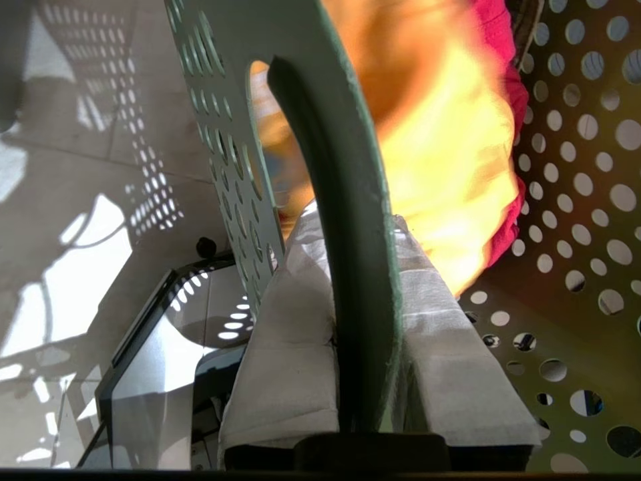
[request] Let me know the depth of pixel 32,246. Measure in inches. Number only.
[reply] 23.9
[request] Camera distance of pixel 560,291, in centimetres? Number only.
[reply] 24.7
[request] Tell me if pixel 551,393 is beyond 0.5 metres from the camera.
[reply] No
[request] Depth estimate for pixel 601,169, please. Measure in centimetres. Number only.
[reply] 21.5
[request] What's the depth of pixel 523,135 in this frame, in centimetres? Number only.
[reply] 25.6
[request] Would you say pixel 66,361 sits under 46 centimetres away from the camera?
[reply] No
